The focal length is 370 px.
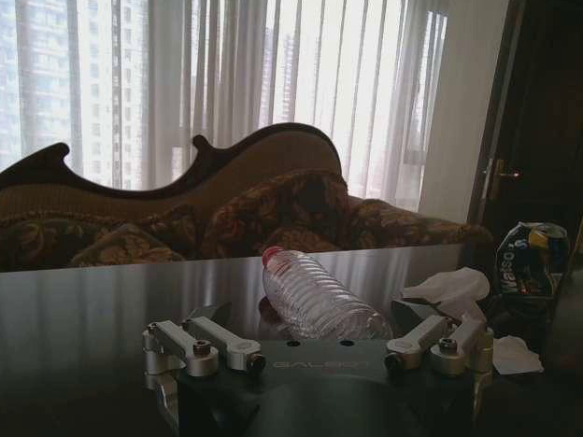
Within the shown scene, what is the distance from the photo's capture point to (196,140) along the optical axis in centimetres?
167.7

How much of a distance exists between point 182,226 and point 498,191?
1.763m

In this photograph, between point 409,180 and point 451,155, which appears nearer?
point 451,155

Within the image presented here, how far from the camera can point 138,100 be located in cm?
205.1

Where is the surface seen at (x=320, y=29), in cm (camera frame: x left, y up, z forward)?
(-19.9, 128.6, 250.7)

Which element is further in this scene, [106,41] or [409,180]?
[409,180]

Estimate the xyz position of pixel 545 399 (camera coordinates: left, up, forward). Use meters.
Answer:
(-0.192, -0.137, 0.274)

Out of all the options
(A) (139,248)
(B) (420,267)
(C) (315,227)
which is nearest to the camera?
(B) (420,267)

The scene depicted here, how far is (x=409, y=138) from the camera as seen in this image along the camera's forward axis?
3081 mm

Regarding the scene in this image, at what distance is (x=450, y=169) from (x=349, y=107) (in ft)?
2.836

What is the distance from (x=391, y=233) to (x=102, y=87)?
5.465 feet

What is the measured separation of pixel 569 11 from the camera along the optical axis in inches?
78.13

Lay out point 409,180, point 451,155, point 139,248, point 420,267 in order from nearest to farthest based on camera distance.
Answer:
1. point 420,267
2. point 139,248
3. point 451,155
4. point 409,180

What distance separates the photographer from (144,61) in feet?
6.647

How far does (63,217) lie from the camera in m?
1.299

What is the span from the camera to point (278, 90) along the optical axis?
245.6cm

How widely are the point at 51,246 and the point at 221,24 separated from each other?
1629mm

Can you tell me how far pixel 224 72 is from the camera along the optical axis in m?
2.250

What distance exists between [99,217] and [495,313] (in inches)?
53.50

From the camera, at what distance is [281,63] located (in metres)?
2.432

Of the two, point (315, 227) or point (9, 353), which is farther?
point (315, 227)

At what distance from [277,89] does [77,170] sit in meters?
1.305

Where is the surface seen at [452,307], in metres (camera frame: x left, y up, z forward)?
(-0.182, -0.101, 0.412)
